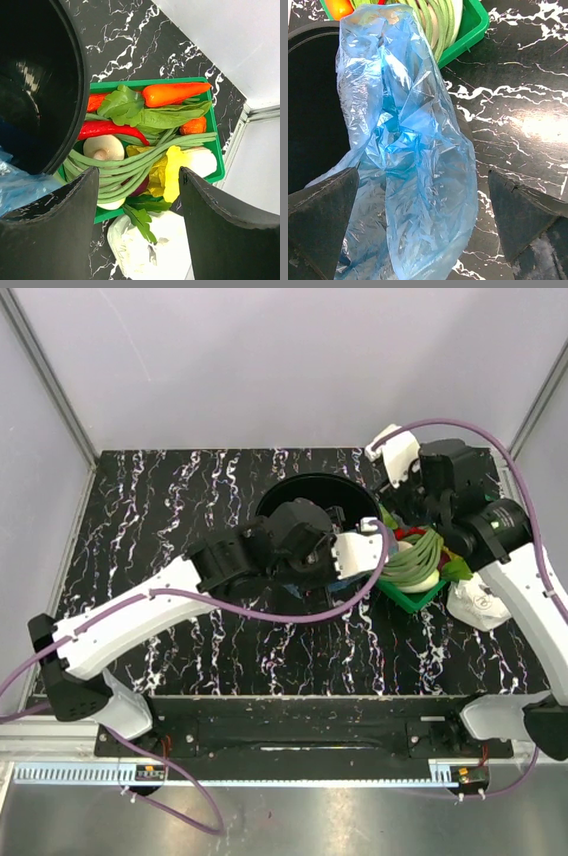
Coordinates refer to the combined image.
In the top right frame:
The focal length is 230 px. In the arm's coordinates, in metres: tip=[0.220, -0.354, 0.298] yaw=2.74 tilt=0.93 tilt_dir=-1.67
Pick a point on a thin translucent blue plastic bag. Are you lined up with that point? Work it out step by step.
Thin translucent blue plastic bag: pixel (406, 134)
Spot straight below the gripper: (421, 171)
Error right in the picture ≈ -0.017 m
Error up in the picture ≈ 0.024 m
Picture right, in the arm's axes = (cos(yaw), sin(yaw)) = (cos(2.74), sin(2.74)) = (-0.920, 0.391)
Picture up, in the arm's axes = (-sin(yaw), cos(yaw)) = (-0.391, -0.920)
Move = error right * picture right + error up * picture up = -0.017 * (-0.920, 0.391) + 0.024 * (-0.391, -0.920) = (0.006, -0.029) m
Target = tip + move = (0.220, -0.354) + (0.006, -0.029) = (0.226, -0.383) m
Distance to move = sqrt(0.006^2 + (-0.029)^2) = 0.030 m
Lined up (within 0.02 m)? 0.030 >= 0.02, so no
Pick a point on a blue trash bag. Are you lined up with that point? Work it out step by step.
Blue trash bag: pixel (411, 146)
Spot straight below the gripper: (421, 171)
Error right in the picture ≈ -0.014 m
Error up in the picture ≈ 0.016 m
Picture right, in the arm's axes = (cos(yaw), sin(yaw)) = (cos(2.74), sin(2.74)) = (-0.920, 0.391)
Picture up, in the arm's axes = (-sin(yaw), cos(yaw)) = (-0.391, -0.920)
Move = error right * picture right + error up * picture up = -0.014 * (-0.920, 0.391) + 0.016 * (-0.391, -0.920) = (0.007, -0.020) m
Target = tip + move = (0.220, -0.354) + (0.007, -0.020) = (0.227, -0.374) m
Distance to move = sqrt(0.007^2 + (-0.020)^2) = 0.021 m
Lined up (within 0.02 m)? 0.021 >= 0.02, so no
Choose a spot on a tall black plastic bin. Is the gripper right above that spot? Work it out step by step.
Tall black plastic bin: pixel (289, 117)
Spot straight below the gripper: (421, 171)
Error right in the picture ≈ -0.203 m
Error up in the picture ≈ 0.049 m
Picture right, in the arm's axes = (cos(yaw), sin(yaw)) = (cos(2.74), sin(2.74)) = (-0.920, 0.391)
Picture up, in the arm's axes = (-sin(yaw), cos(yaw)) = (-0.391, -0.920)
Move = error right * picture right + error up * picture up = -0.203 * (-0.920, 0.391) + 0.049 * (-0.391, -0.920) = (0.168, -0.124) m
Target = tip + move = (0.220, -0.354) + (0.168, -0.124) = (0.388, -0.478) m
Distance to move = sqrt(0.168^2 + (-0.124)^2) = 0.209 m
Lined up (within 0.02 m)? 0.209 >= 0.02, so no
